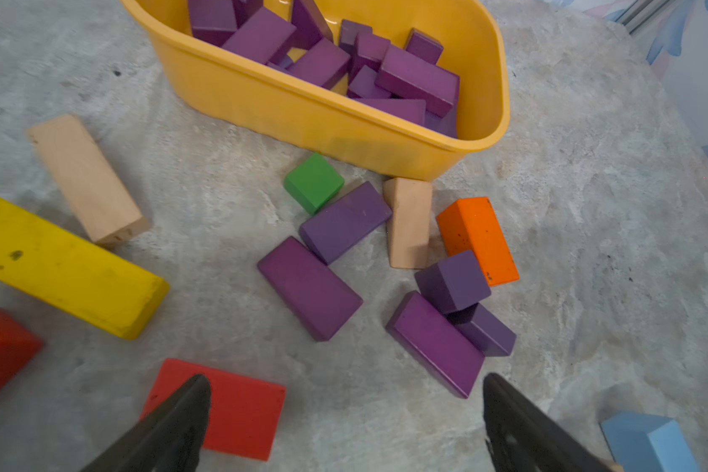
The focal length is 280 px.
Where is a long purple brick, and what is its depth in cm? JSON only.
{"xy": [315, 294], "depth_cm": 16.2}
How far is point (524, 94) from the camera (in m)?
0.321
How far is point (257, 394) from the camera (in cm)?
13.9
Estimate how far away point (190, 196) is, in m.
0.178
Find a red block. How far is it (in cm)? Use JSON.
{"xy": [245, 399], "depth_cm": 13.7}
